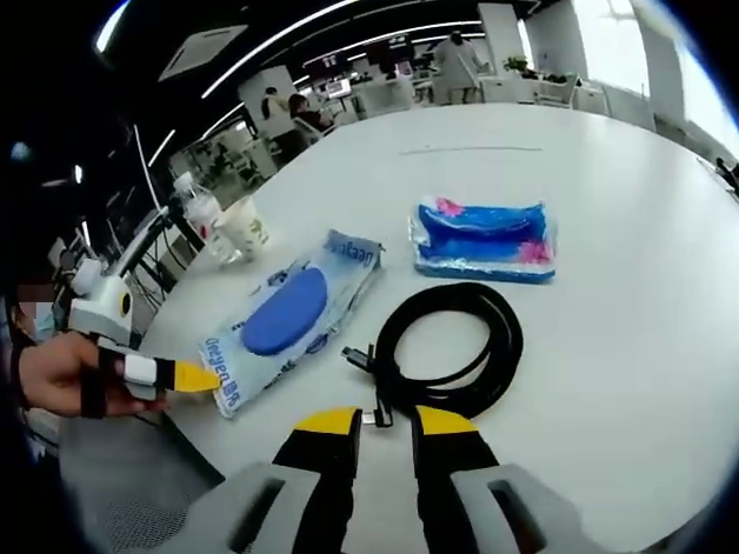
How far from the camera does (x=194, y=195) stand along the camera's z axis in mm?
306

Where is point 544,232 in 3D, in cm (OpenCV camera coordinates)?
(15.9, -4.4, 18.5)

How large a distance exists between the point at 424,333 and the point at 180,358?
0.332 m

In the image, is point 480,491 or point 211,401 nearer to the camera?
point 480,491

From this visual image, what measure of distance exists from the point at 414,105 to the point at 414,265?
2560 millimetres

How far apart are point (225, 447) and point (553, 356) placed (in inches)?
11.05

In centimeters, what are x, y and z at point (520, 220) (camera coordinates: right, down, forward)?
(13.7, -5.3, 19.2)

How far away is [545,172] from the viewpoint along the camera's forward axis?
28.5 centimetres

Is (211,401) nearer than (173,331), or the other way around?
(211,401)

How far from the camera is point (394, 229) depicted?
28.7 centimetres

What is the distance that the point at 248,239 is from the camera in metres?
0.329

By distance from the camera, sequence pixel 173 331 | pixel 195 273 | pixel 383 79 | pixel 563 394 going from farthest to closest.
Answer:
pixel 383 79 → pixel 195 273 → pixel 173 331 → pixel 563 394

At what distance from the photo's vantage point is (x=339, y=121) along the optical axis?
8.578ft

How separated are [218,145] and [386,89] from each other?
348.0cm

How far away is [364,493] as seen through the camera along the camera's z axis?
0.368 ft

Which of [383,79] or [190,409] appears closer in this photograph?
[190,409]

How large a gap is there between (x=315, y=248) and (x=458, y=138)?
41.5 centimetres

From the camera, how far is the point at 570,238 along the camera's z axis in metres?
0.192

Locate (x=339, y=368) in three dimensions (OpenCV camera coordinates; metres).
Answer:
(-0.024, 0.072, 0.185)

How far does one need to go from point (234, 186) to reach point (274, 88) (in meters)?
1.993

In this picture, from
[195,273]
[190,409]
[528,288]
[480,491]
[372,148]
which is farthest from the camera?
[372,148]

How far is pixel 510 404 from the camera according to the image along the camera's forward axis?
12.3cm

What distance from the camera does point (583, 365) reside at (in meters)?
0.116
